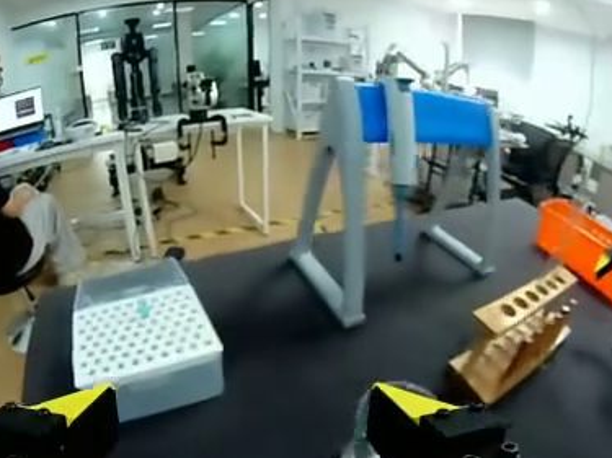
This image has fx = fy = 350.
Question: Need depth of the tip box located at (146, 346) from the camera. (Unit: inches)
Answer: 10.2 in

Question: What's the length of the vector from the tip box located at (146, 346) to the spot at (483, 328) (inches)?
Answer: 12.3 in

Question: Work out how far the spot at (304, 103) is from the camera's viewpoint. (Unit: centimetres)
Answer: 456.2 cm

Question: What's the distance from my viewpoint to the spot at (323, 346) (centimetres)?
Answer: 37.1 cm

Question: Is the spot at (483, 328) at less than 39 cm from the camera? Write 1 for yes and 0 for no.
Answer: 1

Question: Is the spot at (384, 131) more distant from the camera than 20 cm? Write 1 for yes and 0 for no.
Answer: 1

